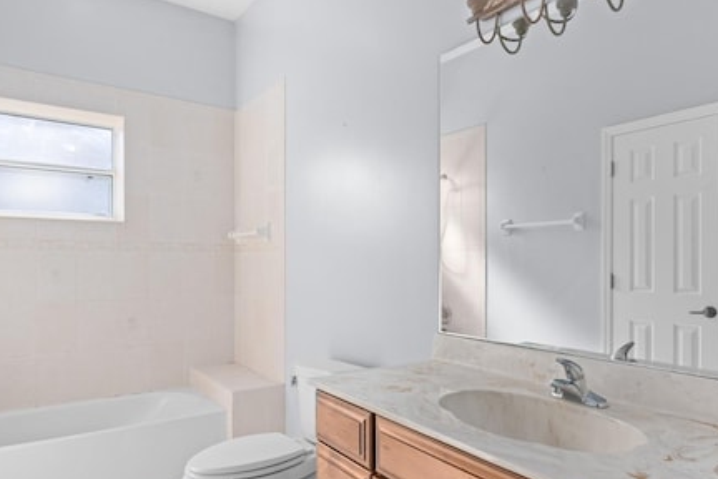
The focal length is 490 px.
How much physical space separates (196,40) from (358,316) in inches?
94.3

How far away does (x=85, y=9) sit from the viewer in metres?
3.11

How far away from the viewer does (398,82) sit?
2.01 meters

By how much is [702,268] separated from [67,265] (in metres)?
3.17

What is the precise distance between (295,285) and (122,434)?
3.82 feet

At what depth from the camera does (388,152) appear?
205 centimetres

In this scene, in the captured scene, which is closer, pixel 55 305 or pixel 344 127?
pixel 344 127

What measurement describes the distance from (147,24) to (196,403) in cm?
242

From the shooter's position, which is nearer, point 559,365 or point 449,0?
point 559,365

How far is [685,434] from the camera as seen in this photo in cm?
92

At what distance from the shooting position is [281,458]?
1.92 metres

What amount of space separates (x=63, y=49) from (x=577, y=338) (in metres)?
3.22

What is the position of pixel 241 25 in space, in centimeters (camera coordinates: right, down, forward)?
(-80, -146, 352)

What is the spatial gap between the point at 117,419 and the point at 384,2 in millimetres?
2760

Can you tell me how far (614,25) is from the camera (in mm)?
1272

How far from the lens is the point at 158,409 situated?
120 inches

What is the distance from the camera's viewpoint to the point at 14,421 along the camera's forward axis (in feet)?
8.96

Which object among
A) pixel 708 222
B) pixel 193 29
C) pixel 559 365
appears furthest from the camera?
pixel 193 29

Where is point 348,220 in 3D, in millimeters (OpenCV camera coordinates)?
(-46, -85, 2306)

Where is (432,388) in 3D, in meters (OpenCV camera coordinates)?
(0.20, 0.41, 1.32)

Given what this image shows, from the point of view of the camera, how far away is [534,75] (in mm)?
1476

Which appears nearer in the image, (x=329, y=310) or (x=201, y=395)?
(x=329, y=310)

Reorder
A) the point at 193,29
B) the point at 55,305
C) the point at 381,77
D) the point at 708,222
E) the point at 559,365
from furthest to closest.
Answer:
1. the point at 193,29
2. the point at 55,305
3. the point at 381,77
4. the point at 559,365
5. the point at 708,222
